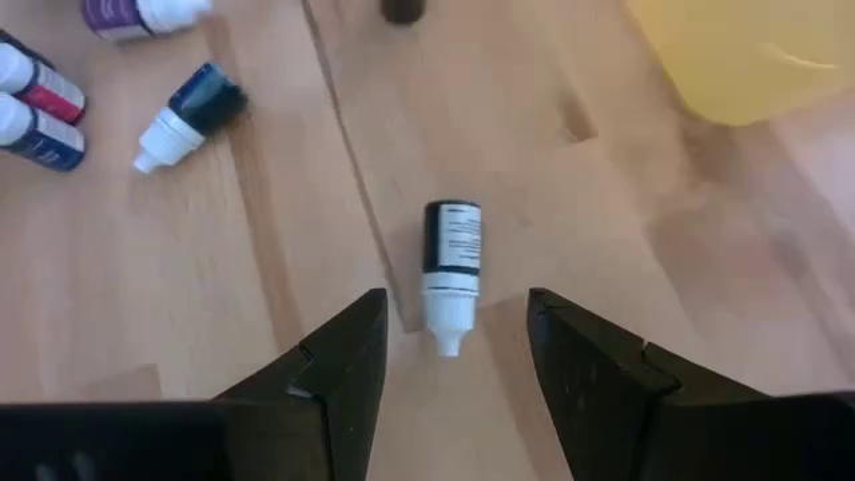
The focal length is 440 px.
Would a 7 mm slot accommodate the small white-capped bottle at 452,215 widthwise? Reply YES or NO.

NO.

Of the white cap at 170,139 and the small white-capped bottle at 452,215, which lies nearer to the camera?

The small white-capped bottle.

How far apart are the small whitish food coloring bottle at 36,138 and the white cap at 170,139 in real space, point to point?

50 mm.

